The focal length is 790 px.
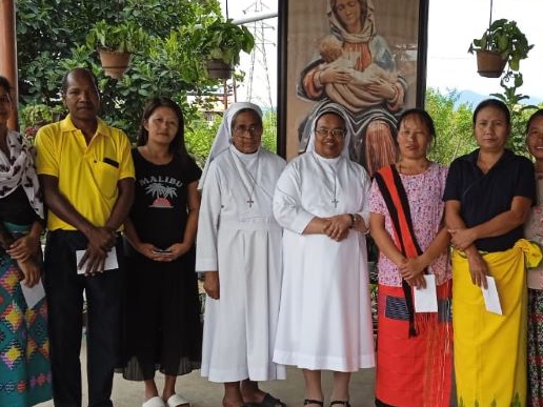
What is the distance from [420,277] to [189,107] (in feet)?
22.9

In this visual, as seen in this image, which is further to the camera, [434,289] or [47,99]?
[47,99]

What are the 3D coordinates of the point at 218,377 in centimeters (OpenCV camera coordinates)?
(-28, 92, 422)

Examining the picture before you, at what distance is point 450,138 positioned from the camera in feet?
47.3

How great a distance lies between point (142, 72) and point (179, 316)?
211 inches

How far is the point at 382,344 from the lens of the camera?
4.02 metres

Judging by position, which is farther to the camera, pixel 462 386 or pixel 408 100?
pixel 408 100

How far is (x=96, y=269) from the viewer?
3.99m

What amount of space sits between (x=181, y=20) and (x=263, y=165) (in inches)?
244

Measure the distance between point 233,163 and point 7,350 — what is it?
1.42m

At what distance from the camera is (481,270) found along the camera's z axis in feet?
11.9

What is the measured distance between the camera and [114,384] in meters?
5.02

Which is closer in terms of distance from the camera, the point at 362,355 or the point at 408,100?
the point at 362,355

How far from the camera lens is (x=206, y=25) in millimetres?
5831

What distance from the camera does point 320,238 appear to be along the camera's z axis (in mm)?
4045

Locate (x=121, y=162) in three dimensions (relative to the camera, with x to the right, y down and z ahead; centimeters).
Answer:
(-75, -20, 407)

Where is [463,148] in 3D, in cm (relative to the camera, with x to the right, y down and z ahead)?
(356, -102, 1437)

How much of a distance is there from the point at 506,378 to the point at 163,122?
2.16 m

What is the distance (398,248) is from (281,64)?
83.9 inches

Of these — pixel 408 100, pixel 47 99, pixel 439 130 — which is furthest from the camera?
pixel 439 130

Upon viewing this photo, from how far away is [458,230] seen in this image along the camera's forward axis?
3.72m

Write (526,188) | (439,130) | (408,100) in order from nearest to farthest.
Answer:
(526,188) < (408,100) < (439,130)

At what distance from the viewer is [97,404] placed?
423cm
